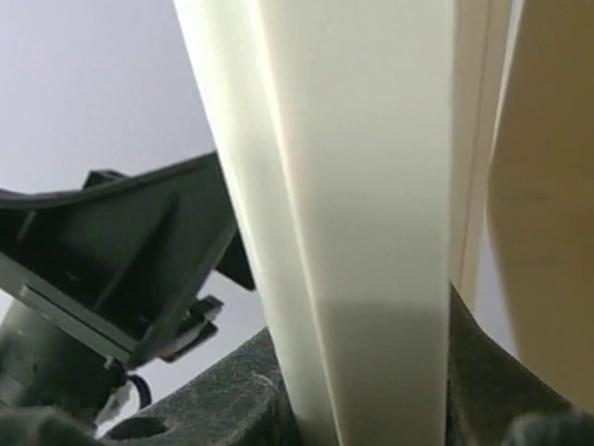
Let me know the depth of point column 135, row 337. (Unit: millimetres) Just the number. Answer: 260
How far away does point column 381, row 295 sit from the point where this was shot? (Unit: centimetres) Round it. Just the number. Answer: 7
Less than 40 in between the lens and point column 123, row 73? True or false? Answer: True.
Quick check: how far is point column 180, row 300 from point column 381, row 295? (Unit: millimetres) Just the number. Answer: 201
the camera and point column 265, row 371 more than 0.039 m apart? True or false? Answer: True.
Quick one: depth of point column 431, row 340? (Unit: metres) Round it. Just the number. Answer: 0.07
